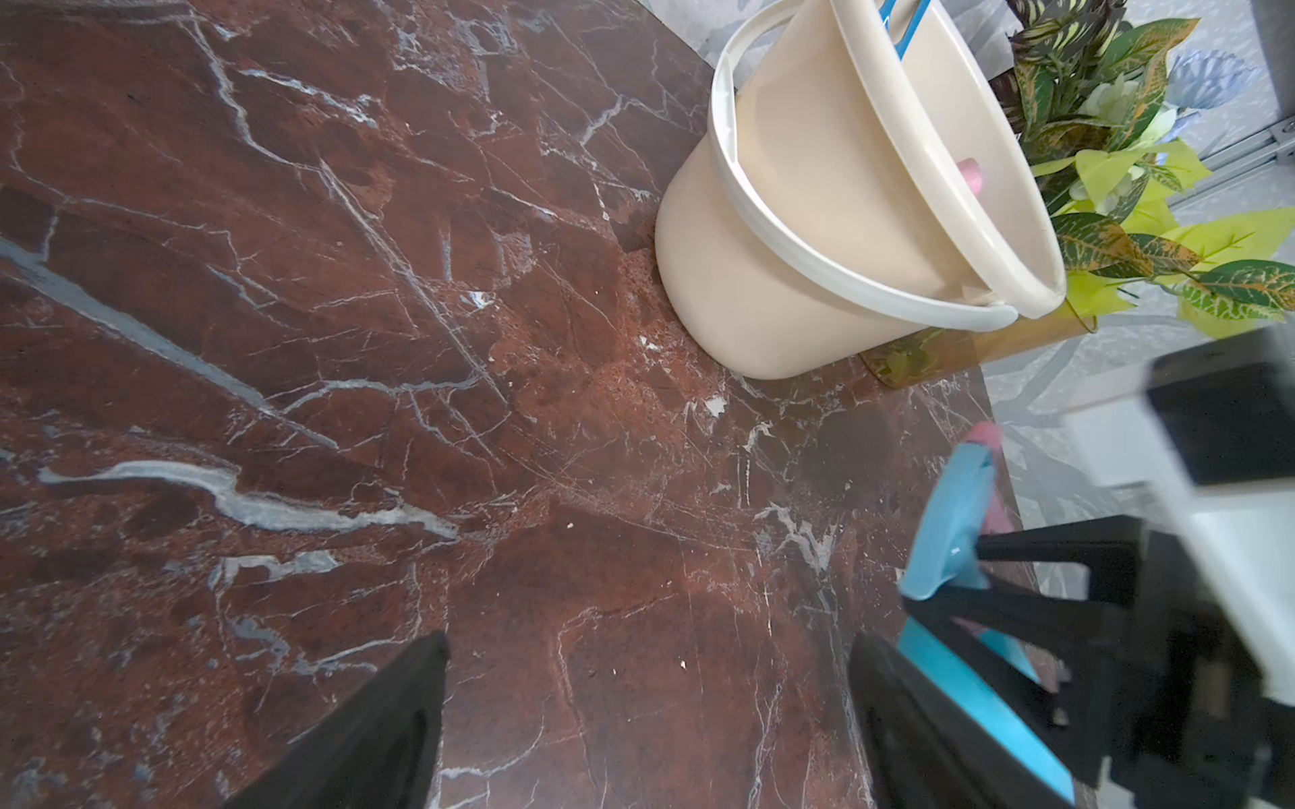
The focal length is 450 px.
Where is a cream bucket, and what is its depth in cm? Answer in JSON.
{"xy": [829, 245], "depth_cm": 22.5}
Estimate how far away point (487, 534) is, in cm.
21.2
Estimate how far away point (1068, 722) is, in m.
0.167
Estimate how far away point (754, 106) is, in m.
0.243
